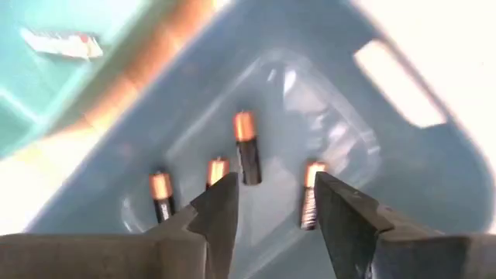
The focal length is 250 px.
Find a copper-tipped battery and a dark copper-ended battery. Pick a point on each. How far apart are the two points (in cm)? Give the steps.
Copper-tipped battery: pixel (245, 132), depth ≈ 16.4 cm
Dark copper-ended battery: pixel (311, 222), depth ≈ 18.0 cm
Difference across the image ≈ 7.9 cm
Depth difference = 18.0 - 16.4 = 1.6 cm
Total distance = √(difference across the image² + depth difference²) = √(7.9² + 1.6²) = 8.1 cm
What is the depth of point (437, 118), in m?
0.17
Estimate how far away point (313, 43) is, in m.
0.17
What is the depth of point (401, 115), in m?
0.17
